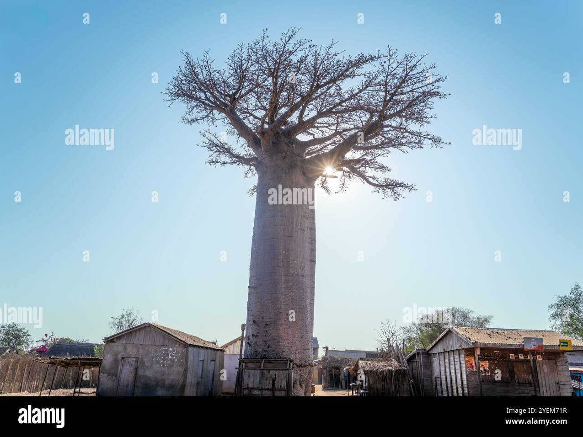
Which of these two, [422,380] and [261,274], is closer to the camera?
[261,274]

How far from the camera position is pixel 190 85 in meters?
8.36

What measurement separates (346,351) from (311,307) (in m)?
34.2

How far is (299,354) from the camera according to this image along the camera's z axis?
6.59 metres

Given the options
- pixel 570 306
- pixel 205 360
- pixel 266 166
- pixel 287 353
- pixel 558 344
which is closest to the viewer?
pixel 287 353

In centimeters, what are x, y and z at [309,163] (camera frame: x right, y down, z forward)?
(38, -117, 825)

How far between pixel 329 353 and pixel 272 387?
35.5 m

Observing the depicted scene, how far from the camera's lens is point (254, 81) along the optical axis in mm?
7716

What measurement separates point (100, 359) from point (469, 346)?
1223cm

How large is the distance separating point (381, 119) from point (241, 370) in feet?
18.0

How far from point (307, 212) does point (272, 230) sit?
0.94m

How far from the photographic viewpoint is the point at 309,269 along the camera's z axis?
719 centimetres

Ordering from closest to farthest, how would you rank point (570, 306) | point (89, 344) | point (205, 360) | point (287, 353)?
point (287, 353)
point (205, 360)
point (570, 306)
point (89, 344)

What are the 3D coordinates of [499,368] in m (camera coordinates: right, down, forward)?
(6.62, 4.79, 12.43)

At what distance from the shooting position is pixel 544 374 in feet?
40.9

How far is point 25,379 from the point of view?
16034 millimetres

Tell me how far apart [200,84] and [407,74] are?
427 cm

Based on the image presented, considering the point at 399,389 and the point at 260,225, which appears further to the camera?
the point at 399,389

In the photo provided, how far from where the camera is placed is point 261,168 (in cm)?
787

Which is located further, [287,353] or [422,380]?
[422,380]

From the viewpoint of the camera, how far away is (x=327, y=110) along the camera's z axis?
7.99 meters

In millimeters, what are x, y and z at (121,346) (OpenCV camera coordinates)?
(-5692, 4301, 13112)

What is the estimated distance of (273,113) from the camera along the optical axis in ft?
25.4
